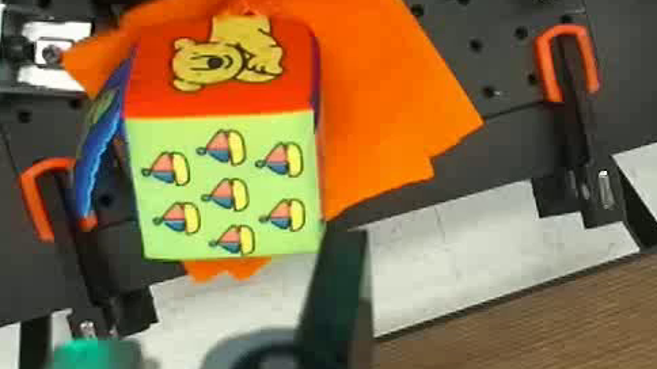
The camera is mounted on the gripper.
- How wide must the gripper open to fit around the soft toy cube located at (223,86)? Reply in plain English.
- About 3.1 inches.
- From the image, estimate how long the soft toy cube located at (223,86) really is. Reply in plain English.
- I'd guess 4.5 inches.
